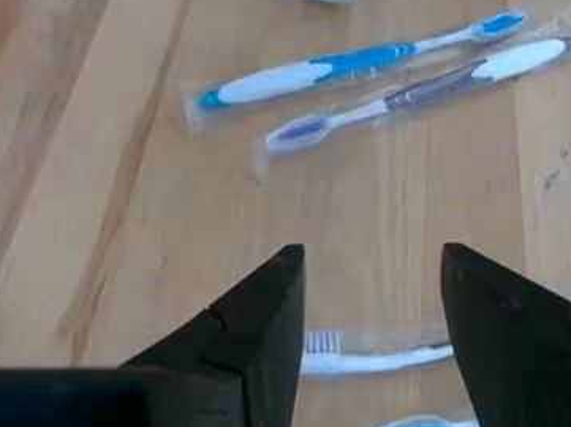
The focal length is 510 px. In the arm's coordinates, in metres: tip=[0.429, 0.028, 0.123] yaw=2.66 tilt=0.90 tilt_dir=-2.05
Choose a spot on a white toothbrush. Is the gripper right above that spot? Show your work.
White toothbrush: at (370, 362)
Where the gripper would land: (346, 366)
Gap right in the image ≈ 0.010 m
Gap up in the image ≈ 0.002 m
Image right, in the arm's axes = (cos(yaw), sin(yaw)) = (cos(2.66), sin(2.66)) = (-0.886, 0.463)
Image up, in the arm's axes = (-sin(yaw), cos(yaw)) = (-0.463, -0.886)
Move = gap right × image right + gap up × image up = 0.010 × (-0.886, 0.463) + 0.002 × (-0.463, -0.886) = (-0.010, 0.003) m
New position = tip + move = (0.429, 0.028) + (-0.010, 0.003) = (0.419, 0.031) m
Distance to move = √((-0.010)² + 0.003²) = 0.010 m
Lined up (within 0.02 m)? 0.010 < 0.02, so yes
